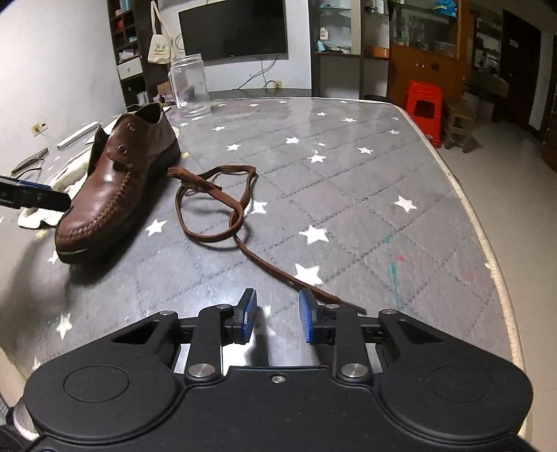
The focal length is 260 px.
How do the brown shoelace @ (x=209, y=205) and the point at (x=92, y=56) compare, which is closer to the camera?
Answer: brown shoelace @ (x=209, y=205)
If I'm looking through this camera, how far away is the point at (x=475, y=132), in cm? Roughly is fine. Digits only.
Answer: 230
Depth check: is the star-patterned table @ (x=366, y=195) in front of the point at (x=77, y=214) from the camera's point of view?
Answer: No
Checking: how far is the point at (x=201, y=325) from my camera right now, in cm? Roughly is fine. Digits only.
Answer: 8
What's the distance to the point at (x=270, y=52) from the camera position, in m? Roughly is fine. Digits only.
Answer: 1.96
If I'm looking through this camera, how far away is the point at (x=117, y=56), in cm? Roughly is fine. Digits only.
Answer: 183
